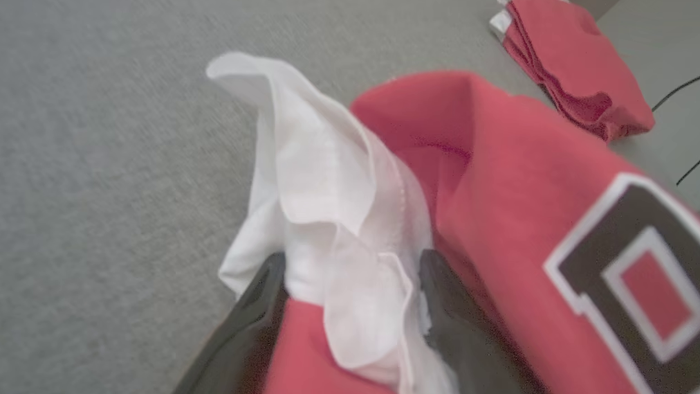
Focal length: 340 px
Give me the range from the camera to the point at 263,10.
195 mm
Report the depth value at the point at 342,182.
90 mm
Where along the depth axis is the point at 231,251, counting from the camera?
108 mm
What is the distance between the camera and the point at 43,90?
120 mm
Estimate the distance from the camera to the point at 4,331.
81 mm
